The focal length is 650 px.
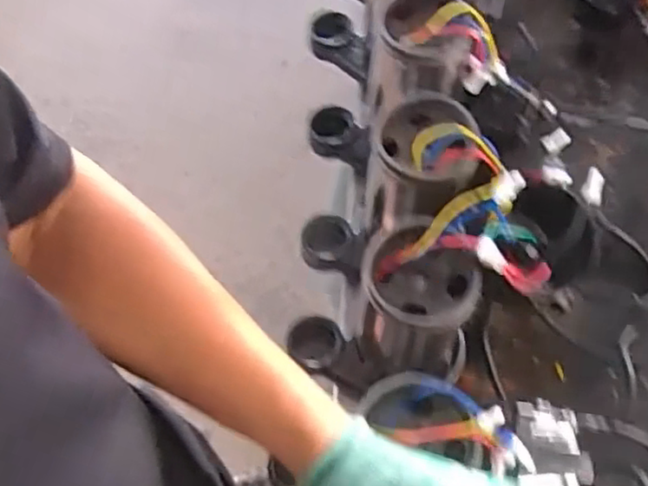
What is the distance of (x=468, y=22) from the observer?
0.619 metres

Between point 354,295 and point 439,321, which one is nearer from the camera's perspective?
point 439,321

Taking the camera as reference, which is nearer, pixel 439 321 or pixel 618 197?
pixel 439 321

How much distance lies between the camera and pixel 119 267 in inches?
15.37

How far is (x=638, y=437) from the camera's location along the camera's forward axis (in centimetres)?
52.1

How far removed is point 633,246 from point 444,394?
1.188 feet

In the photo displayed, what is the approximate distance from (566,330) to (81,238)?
463 millimetres

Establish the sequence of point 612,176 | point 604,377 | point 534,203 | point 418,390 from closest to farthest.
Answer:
point 418,390 → point 534,203 → point 604,377 → point 612,176

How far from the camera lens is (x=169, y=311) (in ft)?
1.265

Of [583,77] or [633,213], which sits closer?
[633,213]

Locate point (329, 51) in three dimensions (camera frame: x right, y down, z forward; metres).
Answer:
(0.008, -0.228, 0.807)

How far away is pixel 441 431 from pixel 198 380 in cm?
17.2

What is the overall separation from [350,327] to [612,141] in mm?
347

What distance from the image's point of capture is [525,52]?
81.3 cm

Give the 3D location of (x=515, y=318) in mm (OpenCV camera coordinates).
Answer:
(194, 77, 646)

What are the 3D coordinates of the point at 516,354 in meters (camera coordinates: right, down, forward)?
(0.195, 0.113, 0.644)

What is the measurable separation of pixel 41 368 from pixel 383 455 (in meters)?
0.193

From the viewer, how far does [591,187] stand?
1.555 feet

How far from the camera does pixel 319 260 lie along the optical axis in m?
0.676

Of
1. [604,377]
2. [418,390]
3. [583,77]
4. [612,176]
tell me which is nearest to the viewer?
[418,390]

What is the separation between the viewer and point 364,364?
625 millimetres

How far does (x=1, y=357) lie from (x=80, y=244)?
5.62 inches

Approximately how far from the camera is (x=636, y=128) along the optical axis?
697 millimetres
